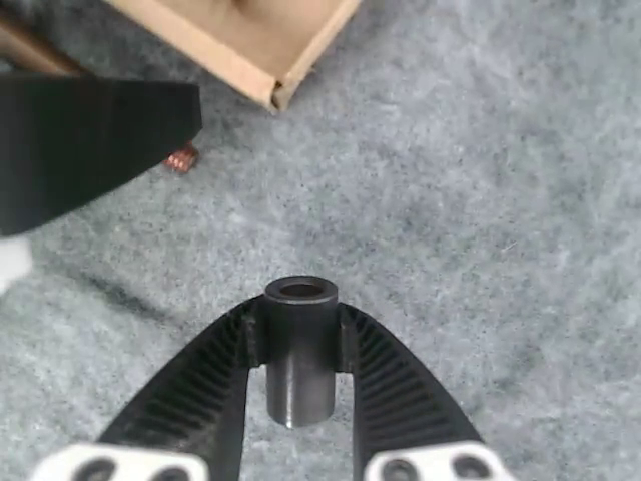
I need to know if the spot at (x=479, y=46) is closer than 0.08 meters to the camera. Nope
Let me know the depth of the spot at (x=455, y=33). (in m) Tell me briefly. From where the picture was taken, the spot at (x=455, y=33) is about 0.139 meters away.
